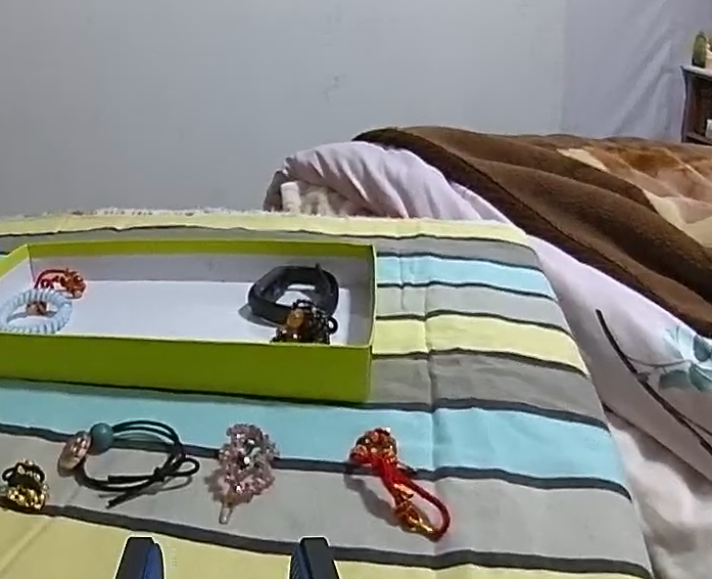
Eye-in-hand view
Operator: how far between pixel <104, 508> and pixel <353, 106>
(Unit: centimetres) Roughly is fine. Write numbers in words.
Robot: One hundred forty-nine centimetres
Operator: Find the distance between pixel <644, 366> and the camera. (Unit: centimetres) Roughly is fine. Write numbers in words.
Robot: Forty-eight centimetres
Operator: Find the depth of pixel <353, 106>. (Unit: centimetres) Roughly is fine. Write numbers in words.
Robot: One hundred sixty-two centimetres
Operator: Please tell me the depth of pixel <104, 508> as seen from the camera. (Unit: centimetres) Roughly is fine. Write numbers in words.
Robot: Twenty-four centimetres
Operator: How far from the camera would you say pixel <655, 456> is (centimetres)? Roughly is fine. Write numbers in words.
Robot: Forty-six centimetres
